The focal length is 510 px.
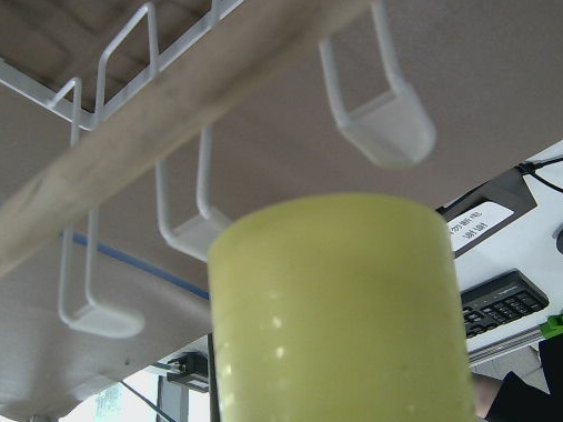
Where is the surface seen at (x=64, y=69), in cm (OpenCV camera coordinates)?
(-12.0, -7.9, 28.8)

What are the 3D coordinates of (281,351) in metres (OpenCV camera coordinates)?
(0.000, 0.027, 0.102)

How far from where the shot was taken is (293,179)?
14.95 inches

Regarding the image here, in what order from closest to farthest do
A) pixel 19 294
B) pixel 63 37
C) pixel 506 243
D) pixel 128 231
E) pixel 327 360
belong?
pixel 327 360
pixel 63 37
pixel 128 231
pixel 19 294
pixel 506 243

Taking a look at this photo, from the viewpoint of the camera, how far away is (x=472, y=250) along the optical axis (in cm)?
68.3

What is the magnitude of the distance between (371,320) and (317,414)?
0.066 ft

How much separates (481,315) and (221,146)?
622mm

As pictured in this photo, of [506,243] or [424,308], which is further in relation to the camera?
[506,243]

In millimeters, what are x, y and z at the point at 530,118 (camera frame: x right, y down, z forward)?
(174, -65, 350)

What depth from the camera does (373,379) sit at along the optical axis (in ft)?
0.318

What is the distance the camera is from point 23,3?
0.256m

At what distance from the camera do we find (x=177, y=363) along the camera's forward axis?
2.695ft

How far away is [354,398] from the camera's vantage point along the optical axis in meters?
0.096

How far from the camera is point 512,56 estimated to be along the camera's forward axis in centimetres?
30.7

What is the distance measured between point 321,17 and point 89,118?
0.261 m

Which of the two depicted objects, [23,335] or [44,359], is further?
[44,359]

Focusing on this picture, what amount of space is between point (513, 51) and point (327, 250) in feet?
0.860

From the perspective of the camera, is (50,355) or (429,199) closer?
(429,199)

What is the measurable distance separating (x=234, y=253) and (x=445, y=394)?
53 mm

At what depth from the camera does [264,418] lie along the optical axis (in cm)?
10.2

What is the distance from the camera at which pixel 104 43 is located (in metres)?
0.277

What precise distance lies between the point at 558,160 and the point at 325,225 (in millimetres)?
535

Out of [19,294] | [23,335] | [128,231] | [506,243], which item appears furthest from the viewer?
[506,243]
